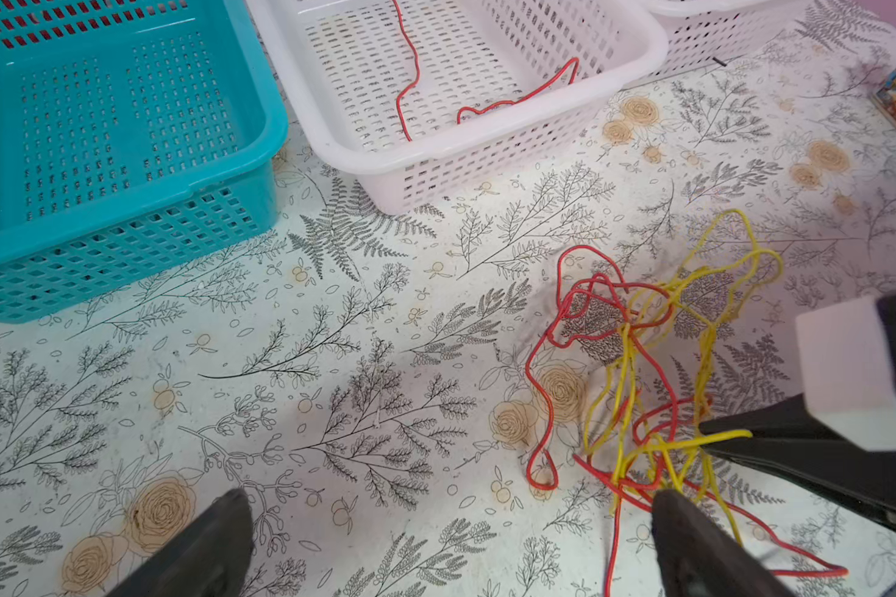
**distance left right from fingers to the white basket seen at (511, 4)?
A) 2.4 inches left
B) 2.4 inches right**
B

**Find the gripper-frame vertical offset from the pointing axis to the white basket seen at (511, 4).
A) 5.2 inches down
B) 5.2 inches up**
B

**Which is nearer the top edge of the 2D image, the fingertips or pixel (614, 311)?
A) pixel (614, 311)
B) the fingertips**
A

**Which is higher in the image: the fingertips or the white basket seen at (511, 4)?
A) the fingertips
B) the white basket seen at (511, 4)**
B

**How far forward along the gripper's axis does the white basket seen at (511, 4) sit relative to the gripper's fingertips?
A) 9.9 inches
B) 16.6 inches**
B

